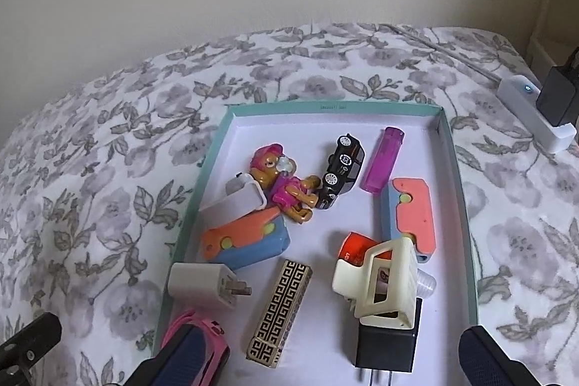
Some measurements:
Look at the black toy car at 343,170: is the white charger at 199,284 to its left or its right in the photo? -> Left
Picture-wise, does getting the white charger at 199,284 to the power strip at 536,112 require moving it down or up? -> Up
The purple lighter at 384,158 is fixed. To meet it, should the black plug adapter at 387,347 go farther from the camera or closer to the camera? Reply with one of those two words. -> Farther
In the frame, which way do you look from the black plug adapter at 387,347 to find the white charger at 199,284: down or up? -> Up
